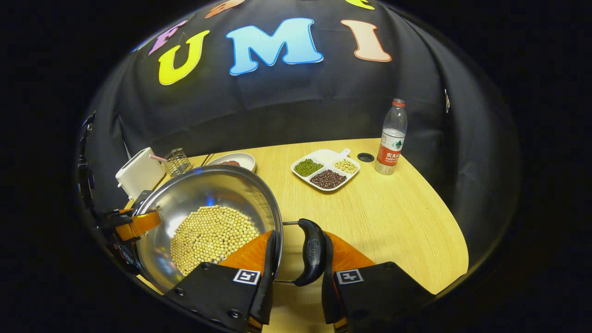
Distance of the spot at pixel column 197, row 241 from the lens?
~17.0 centimeters.
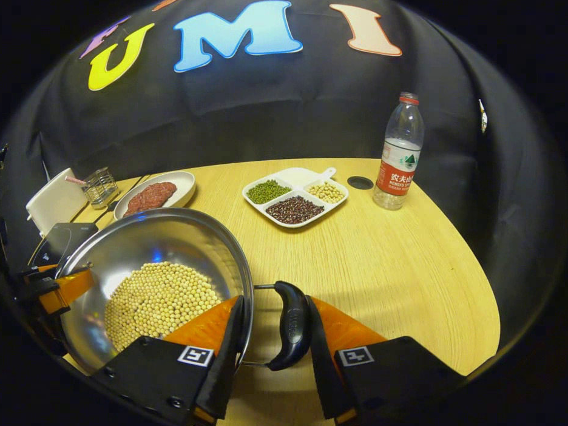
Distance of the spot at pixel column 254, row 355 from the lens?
~13.6 centimeters.
